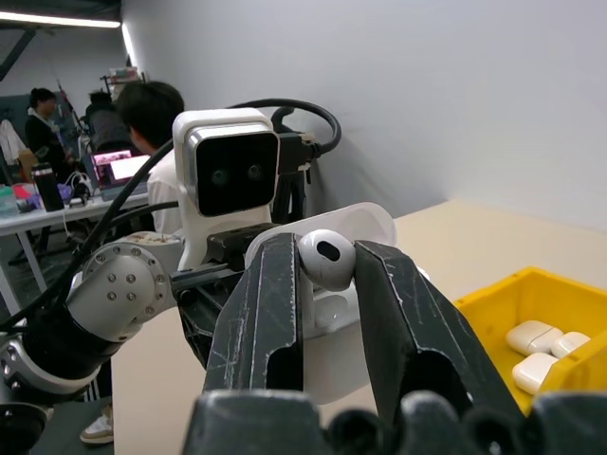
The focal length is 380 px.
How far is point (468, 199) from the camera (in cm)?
81.8
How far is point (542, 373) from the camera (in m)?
0.32
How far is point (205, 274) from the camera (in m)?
0.19
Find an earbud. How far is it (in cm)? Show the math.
Position in the image: (327, 255)
Endpoints: (326, 229), (326, 289)
Size in the image = 289 - 229 = 60 px
Actual size ~ 1.5 cm
Distance from the camera = focal length * actual size / size in the image = 380 * 1.5 / 60 = 9.5 cm
